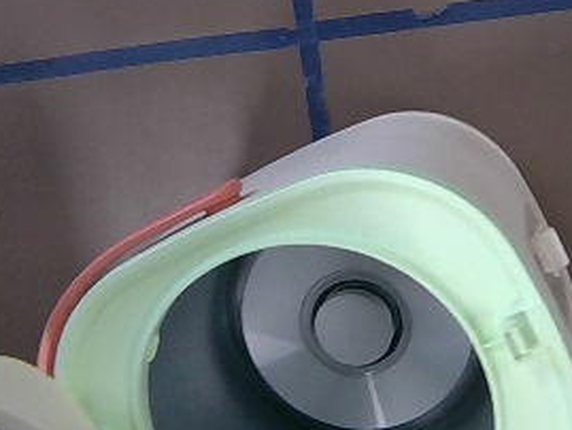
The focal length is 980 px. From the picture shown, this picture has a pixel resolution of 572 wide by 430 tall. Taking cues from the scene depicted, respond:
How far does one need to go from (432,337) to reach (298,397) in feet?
0.237

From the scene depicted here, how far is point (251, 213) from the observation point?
339 mm

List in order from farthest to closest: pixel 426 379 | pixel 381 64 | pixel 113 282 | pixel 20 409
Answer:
pixel 381 64 → pixel 426 379 → pixel 113 282 → pixel 20 409

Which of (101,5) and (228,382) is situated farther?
(101,5)

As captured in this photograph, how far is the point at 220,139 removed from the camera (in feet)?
1.690

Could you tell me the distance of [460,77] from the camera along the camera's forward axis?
0.472m

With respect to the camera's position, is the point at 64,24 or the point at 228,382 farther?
the point at 64,24

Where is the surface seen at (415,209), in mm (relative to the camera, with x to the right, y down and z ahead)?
(43, -2, 327)

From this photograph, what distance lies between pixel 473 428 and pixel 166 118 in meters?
0.225

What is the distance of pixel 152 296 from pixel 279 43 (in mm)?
180

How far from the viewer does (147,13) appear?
0.505 meters

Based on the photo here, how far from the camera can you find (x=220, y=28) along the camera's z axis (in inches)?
19.58

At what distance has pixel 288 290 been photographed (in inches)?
18.06

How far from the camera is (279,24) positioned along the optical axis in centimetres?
48.9

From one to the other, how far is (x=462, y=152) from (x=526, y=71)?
85 mm

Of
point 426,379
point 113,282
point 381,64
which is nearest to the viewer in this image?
point 113,282

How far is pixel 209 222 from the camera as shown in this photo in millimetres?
343

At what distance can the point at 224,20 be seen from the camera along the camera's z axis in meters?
0.495

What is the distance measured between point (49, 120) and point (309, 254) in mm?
174

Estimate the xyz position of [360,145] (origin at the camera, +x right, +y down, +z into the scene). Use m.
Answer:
(0.029, -0.027, 0.387)

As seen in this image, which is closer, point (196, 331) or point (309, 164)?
point (309, 164)

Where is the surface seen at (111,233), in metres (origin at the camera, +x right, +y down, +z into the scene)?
(-0.094, 0.009, 0.549)

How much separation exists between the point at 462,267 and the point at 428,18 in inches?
7.11
